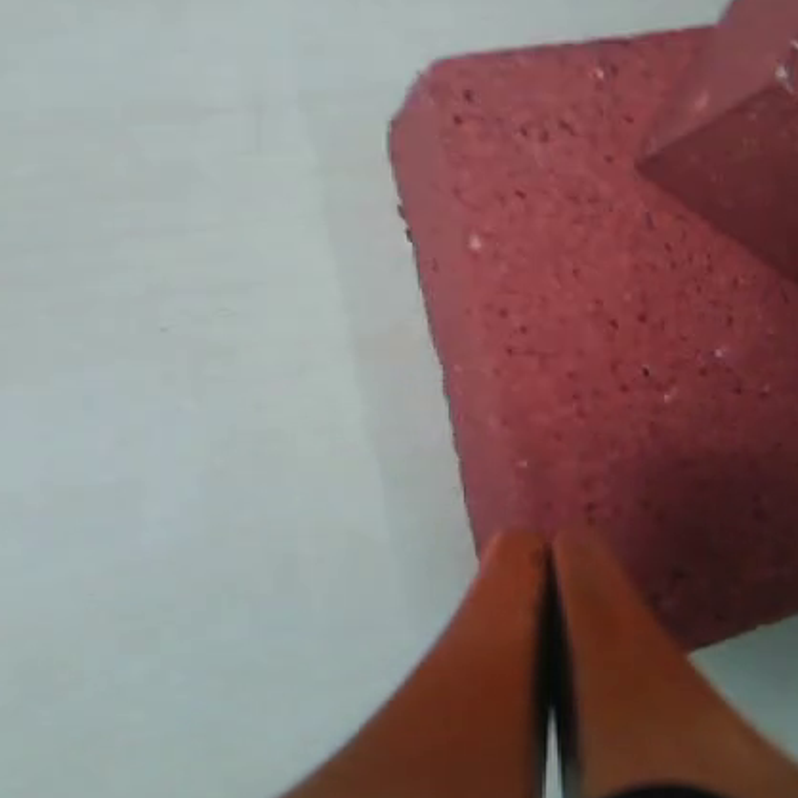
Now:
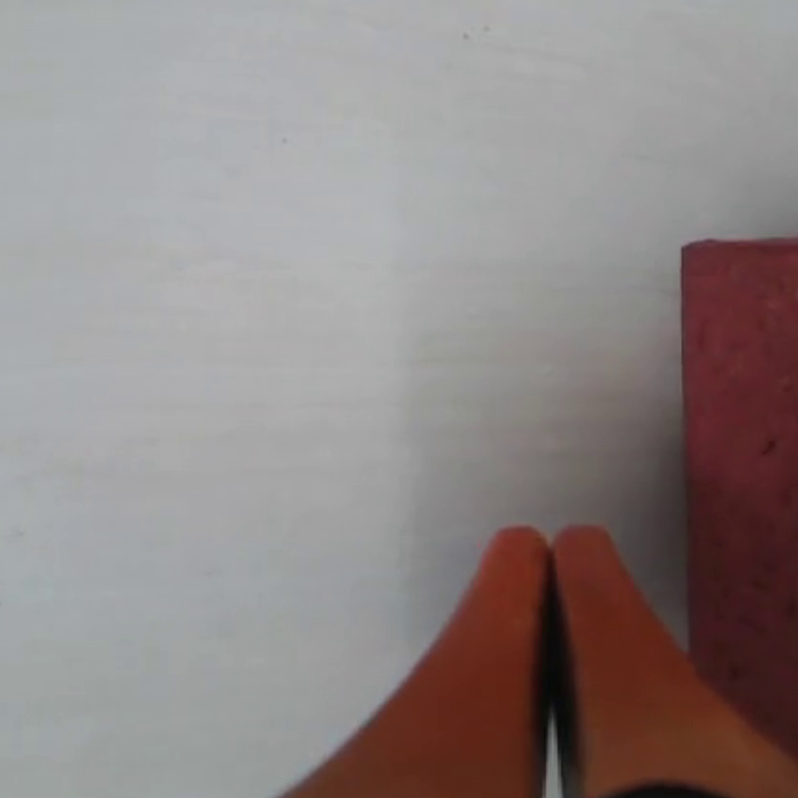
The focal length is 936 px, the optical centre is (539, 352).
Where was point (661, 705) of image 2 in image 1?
on the gripper
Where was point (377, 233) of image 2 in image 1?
out of view
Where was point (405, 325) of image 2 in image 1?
out of view
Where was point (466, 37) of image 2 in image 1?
out of view
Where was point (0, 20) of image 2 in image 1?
out of view
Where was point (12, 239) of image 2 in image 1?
out of view
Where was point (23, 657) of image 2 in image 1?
out of view
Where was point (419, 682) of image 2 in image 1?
on the gripper
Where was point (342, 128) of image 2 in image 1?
out of view
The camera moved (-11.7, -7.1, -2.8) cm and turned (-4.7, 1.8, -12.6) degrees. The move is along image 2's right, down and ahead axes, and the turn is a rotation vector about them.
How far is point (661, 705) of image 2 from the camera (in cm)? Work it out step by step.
In image 1: it moves with the camera, so can't triangulate
Estimated depth ≈ 7.7 cm
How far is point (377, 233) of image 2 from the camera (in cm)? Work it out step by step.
In image 1: out of view, so can't triangulate
Estimated depth ≈ 19.0 cm
